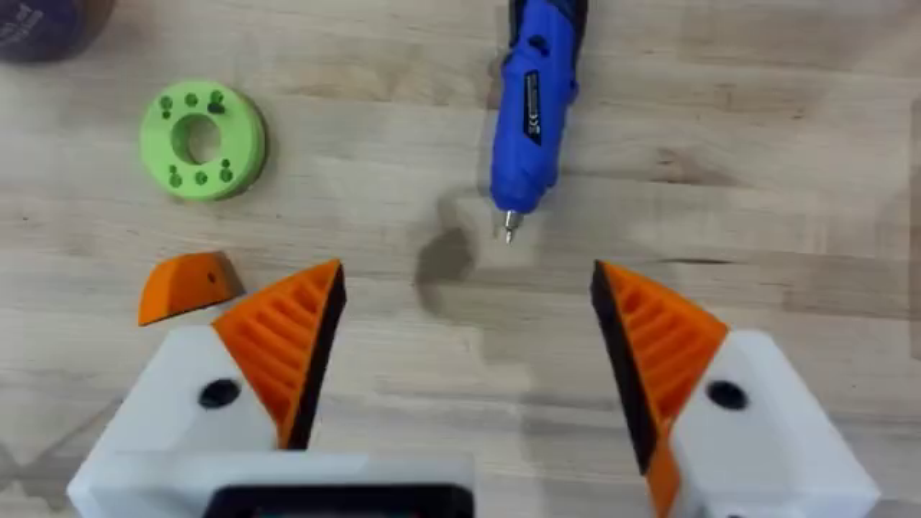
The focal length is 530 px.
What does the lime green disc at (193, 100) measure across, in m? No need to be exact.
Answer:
0.09 m
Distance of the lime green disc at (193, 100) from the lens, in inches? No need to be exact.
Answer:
15 in
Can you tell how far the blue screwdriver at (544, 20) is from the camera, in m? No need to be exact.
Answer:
0.36 m
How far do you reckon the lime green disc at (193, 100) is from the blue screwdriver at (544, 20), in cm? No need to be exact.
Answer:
26 cm
